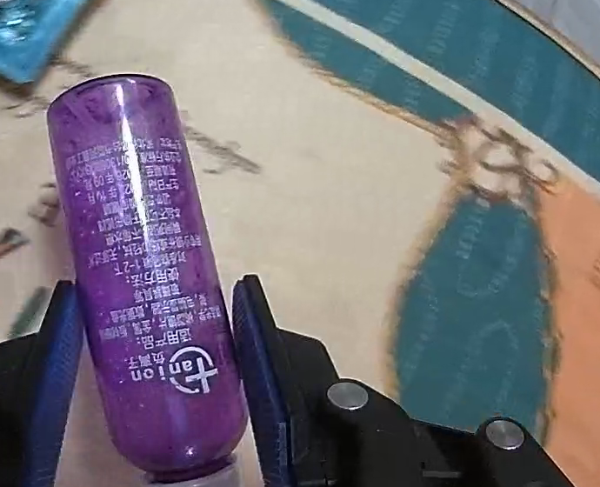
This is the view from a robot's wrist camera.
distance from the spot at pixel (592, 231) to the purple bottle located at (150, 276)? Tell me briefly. Roughly 17.4 centimeters.
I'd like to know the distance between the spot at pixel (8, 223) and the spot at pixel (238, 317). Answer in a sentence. I get 8.7 centimeters.
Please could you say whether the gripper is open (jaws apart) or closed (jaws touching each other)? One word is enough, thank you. Open
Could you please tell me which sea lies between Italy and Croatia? The Adriatic Sea
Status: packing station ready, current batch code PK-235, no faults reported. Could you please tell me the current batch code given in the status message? The current batch code is PK-235.
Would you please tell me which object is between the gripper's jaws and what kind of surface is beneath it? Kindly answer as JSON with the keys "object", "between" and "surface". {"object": "purple bottle", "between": "gripper jaws", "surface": "patterned surface"}
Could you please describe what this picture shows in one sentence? A purple bottle with white printed text lies between the two dark jaws of a gripper, over a patterned surface in cream, teal and orange.
